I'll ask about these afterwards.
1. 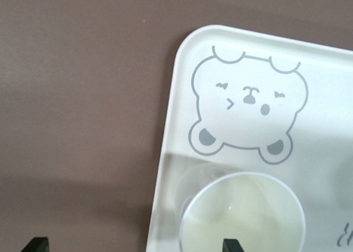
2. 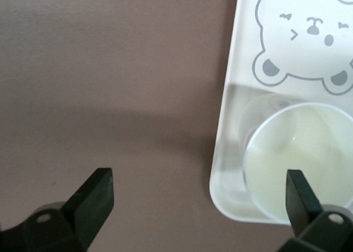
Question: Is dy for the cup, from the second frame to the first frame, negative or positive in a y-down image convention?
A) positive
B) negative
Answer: A)

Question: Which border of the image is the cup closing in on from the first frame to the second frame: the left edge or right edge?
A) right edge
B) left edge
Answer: A)

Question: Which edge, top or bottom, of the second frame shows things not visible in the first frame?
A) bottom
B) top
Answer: A)

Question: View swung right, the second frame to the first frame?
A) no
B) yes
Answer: B)

